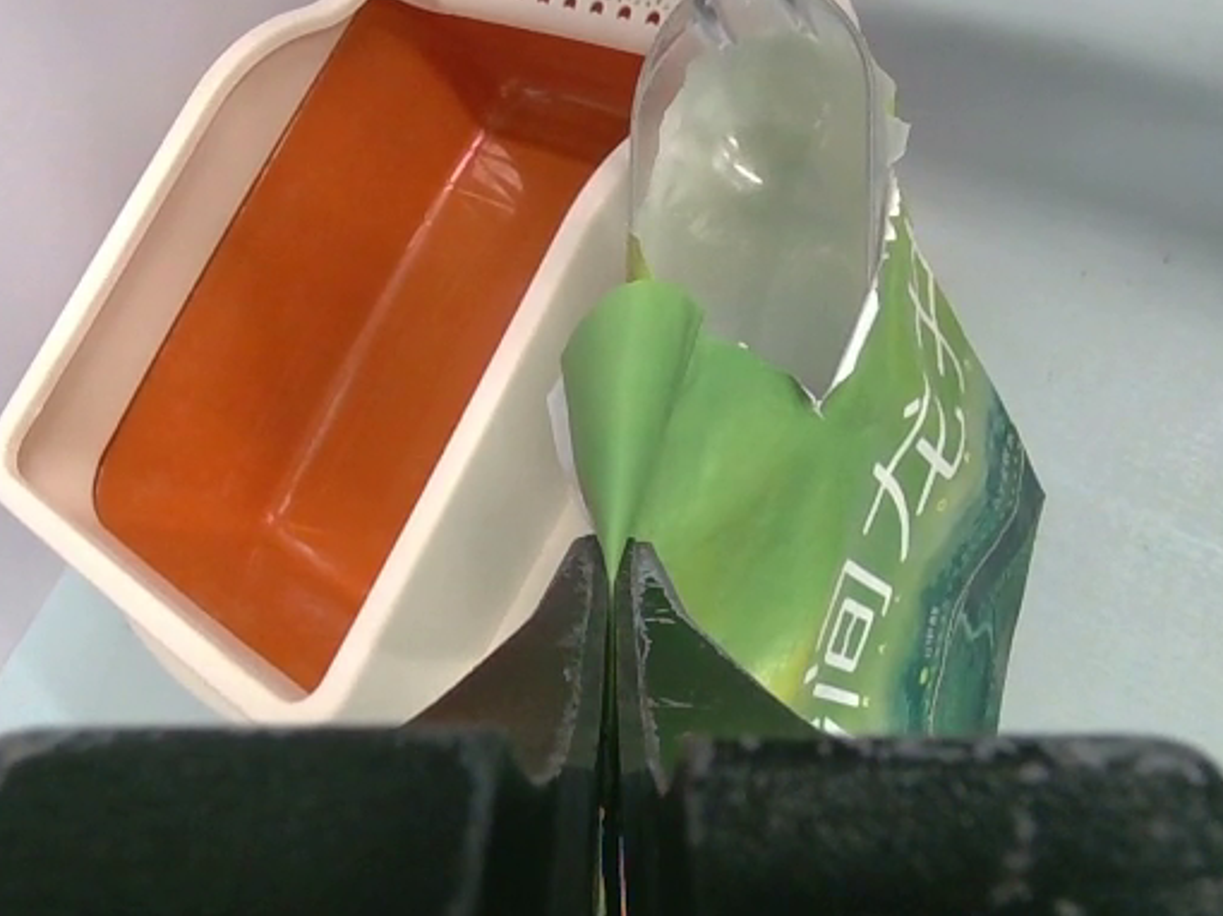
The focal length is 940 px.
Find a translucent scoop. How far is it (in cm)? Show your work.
Pixel: (756, 159)
Endpoints: (634, 119), (878, 119)
Apparent span = 878 - 634 = 244 px
True span ≈ 5.4 cm
Depth = focal length · true span / apparent span = 940 · 5.4 / 244 = 20.8 cm
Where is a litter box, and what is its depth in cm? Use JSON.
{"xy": [276, 430], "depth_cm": 54.0}
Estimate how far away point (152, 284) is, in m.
0.445
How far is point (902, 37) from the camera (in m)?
0.477
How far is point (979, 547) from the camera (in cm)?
27.3
